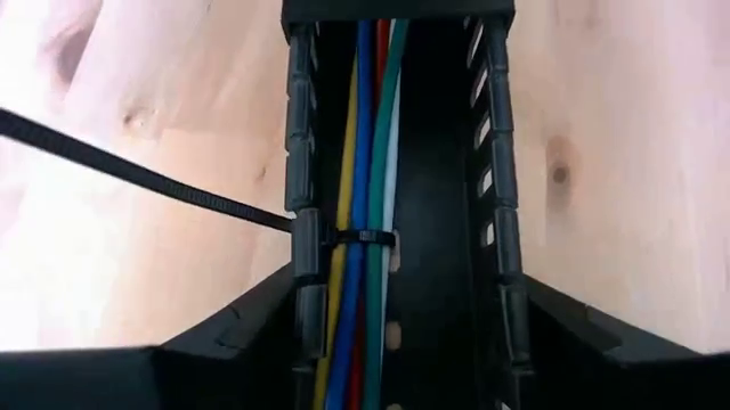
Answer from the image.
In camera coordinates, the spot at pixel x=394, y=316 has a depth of 104 millimeters.
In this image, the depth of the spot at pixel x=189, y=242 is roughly 114 millimeters.
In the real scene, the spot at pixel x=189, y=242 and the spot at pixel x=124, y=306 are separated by 27 millimeters, point to point.
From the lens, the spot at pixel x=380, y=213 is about 100 millimeters away.
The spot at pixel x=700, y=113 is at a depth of 113 millimeters.
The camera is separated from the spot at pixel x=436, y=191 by 110 millimeters.
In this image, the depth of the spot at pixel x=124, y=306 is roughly 111 millimeters.
